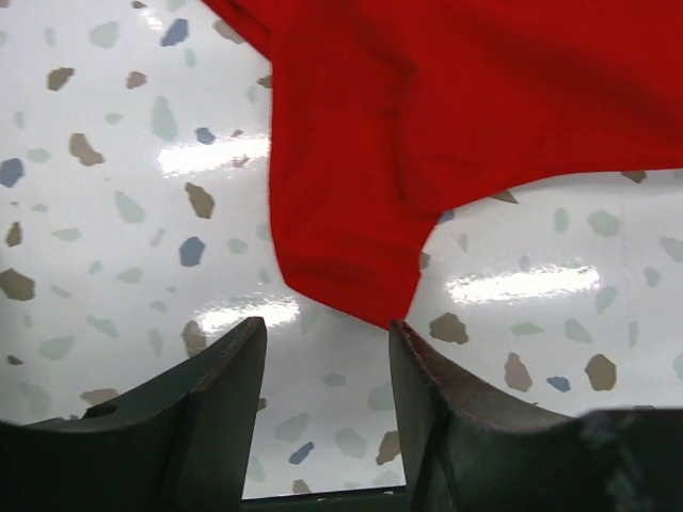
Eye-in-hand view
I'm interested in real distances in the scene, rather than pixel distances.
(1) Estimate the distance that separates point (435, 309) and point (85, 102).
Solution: 19.8 centimetres
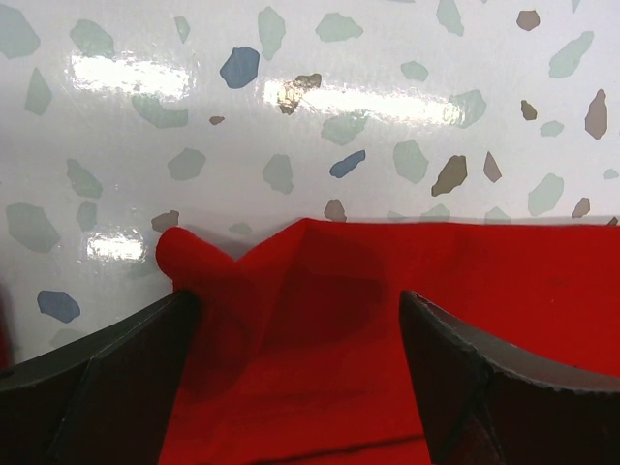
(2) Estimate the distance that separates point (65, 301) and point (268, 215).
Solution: 8.5 centimetres
